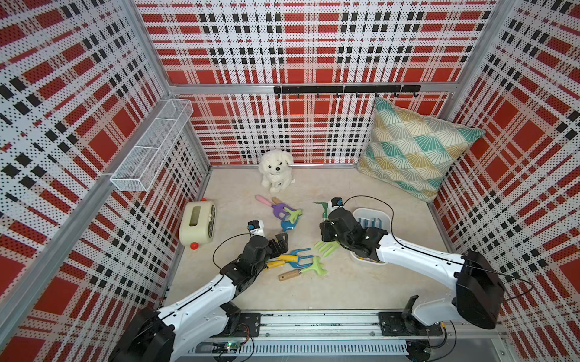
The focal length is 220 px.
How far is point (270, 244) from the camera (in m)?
0.75
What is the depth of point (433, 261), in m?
0.47
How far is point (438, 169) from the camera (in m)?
0.92
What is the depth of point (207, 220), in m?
0.92
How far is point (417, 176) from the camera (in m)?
0.97
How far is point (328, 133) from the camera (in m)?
1.14
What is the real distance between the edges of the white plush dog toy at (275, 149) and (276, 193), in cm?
22.4
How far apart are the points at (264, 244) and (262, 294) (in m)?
0.28
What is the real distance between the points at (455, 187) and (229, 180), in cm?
108.4
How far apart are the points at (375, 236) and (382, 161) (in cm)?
54.4
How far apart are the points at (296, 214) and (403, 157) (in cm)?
53.2
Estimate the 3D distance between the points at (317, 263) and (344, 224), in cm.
32.9
